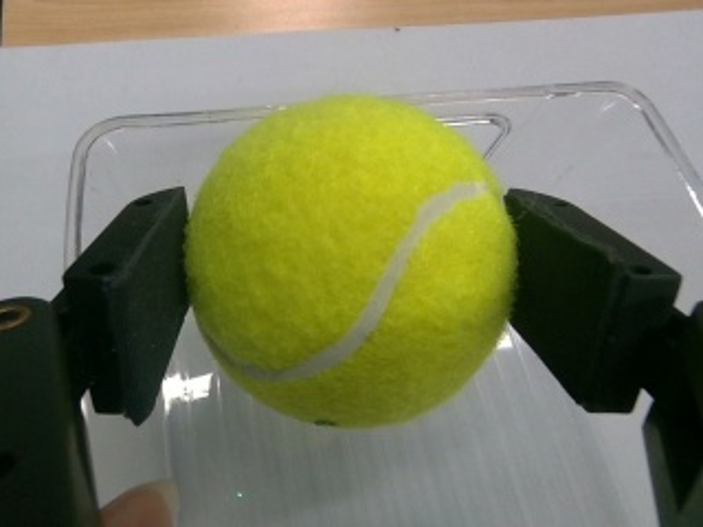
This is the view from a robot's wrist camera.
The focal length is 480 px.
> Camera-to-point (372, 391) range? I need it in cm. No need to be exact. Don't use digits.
Nine centimetres
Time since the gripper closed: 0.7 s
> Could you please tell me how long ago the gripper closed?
The gripper closed 0.7 seconds ago.
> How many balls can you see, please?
Just one ball.
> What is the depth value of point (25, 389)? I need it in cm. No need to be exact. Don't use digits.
Six centimetres
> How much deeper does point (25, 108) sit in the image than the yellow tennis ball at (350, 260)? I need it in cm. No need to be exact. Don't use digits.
Eleven centimetres
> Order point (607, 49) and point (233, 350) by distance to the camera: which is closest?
Point (233, 350)
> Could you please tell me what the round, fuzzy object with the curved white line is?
It is a tennis ball.
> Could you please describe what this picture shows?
A yellow-green tennis ball is held between two black gripper jaws above a clear plastic container on a white surface, with a fingertip visible at the bottom edge.
